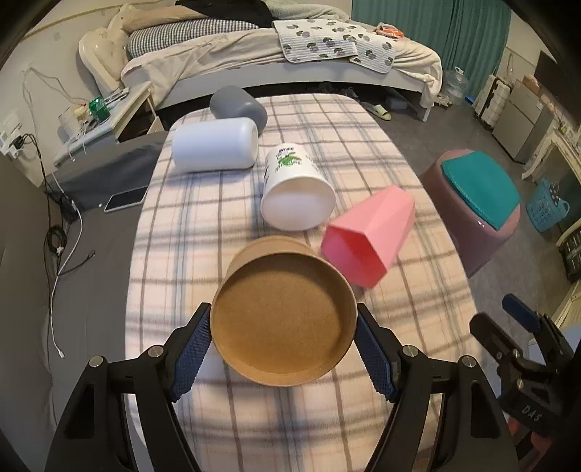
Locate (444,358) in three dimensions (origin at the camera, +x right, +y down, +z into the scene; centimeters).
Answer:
(16.3, 11.0, 16.0)

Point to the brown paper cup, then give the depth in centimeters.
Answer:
(283, 312), 10.1 centimeters

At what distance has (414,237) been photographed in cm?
22.7

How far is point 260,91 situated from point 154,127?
2.459 feet

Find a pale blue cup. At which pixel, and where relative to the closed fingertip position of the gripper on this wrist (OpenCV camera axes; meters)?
[214, 149], offset (-0.081, -0.154, 0.111)

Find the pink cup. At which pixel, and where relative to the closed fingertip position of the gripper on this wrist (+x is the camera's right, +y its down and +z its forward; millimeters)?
(370,232), offset (66, -47, 25)

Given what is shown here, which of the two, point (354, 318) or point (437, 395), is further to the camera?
point (437, 395)

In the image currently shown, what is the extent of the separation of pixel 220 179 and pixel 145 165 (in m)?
0.395

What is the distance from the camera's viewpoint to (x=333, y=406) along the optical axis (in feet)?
0.503

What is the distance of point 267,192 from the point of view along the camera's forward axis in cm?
18.9

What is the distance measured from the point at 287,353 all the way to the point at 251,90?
1.566 meters

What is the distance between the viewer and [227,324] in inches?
3.92

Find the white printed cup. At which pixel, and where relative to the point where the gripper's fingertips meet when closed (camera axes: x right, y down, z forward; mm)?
(296, 189), offset (13, -87, 60)

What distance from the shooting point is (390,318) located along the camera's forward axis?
18.7cm

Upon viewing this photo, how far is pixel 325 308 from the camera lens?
10.3cm

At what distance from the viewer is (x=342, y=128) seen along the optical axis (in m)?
0.329

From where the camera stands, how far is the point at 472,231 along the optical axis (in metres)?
0.315

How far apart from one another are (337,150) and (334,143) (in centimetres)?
1.7

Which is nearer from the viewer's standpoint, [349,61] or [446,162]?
[446,162]

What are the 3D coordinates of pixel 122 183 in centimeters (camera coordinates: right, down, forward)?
(-48.0, -19.6, 52.5)

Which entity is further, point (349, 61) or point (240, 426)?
point (349, 61)

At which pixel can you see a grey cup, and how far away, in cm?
[238,107], 27.0 cm
